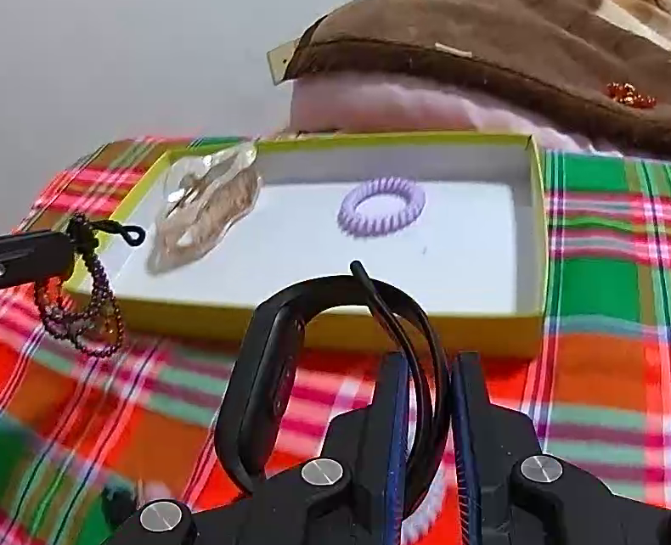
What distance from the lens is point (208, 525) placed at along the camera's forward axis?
7.5 centimetres

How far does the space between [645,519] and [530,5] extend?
0.63m

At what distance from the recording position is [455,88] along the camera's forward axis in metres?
0.46

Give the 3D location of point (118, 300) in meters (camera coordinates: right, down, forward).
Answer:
(-0.125, 0.017, 0.282)

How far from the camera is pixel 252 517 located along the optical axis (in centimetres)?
7.2

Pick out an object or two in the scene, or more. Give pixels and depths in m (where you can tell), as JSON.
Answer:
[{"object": "dark beaded bracelet", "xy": [84, 312]}, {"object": "black wristband", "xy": [259, 382], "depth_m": 0.126}, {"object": "brown blanket", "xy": [556, 41], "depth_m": 0.488}, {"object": "lilac spiral hair tie", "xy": [380, 205]}, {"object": "clear plastic bangle", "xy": [203, 198]}]

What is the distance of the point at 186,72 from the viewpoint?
1085mm

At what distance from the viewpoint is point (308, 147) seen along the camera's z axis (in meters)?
0.36

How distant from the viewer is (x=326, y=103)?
55.8 centimetres

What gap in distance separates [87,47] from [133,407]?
90.2cm

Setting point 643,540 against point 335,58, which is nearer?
point 643,540

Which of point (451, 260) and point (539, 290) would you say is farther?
point (451, 260)

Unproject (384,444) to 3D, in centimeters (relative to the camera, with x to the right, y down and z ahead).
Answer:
(0.8, 3.0, 8.9)

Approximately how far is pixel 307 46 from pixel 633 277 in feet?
1.55

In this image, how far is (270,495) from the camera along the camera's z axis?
0.08 meters

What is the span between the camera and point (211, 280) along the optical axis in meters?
0.32

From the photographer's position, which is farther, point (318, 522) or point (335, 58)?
point (335, 58)

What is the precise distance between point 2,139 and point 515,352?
0.99 metres
